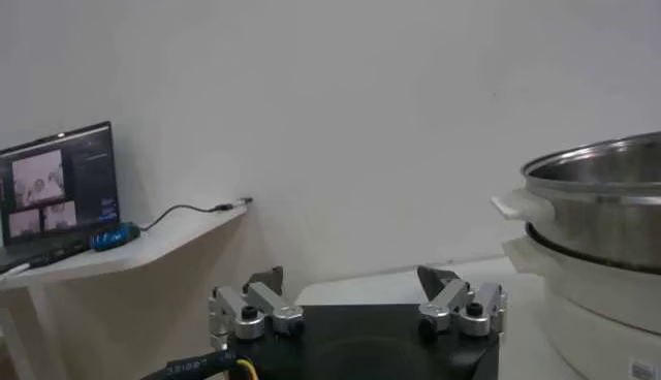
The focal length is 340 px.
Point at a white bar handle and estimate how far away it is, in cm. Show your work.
Location: (520, 204)
Edge pixels: (490, 201), (554, 208)
Size in the image = √((554 − 490)² + (208 − 201)²) = 64 px
Actual size ≈ 7.3 cm
Distance from the camera = focal length × actual size / size in the image = 340 × 7.3 / 64 = 38.8 cm
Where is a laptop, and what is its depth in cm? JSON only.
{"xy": [58, 181], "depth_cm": 82.5}
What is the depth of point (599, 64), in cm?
59.4
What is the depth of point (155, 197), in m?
0.835
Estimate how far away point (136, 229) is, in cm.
60.0
